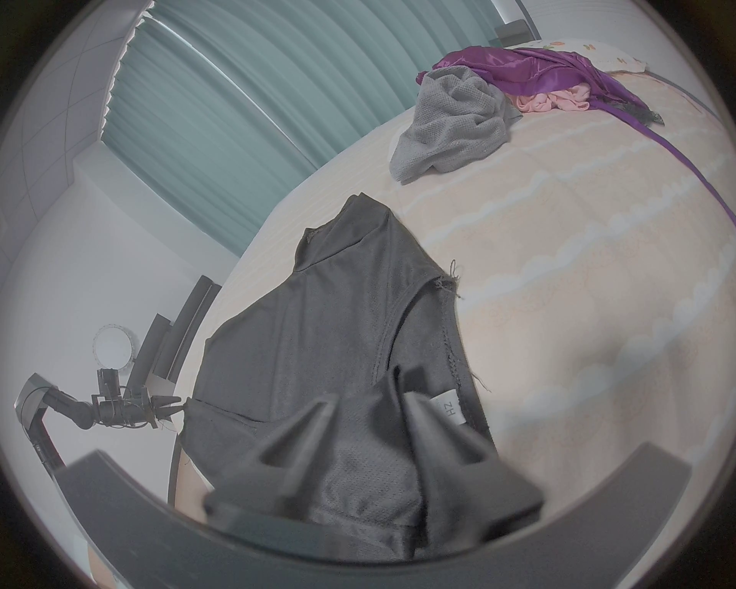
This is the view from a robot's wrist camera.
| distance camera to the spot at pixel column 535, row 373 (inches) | 3 |
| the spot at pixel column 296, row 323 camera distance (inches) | 9 |
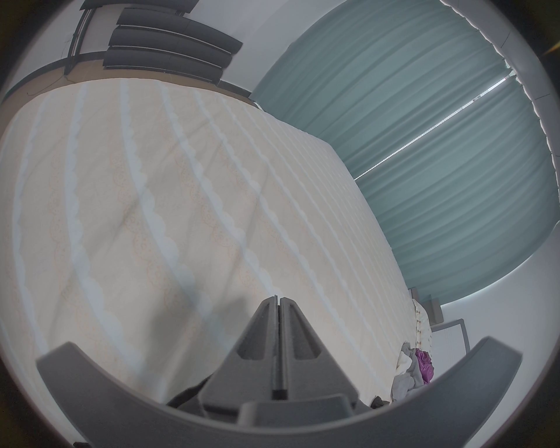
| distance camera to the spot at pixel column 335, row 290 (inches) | 10 |
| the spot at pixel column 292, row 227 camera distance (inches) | 10 |
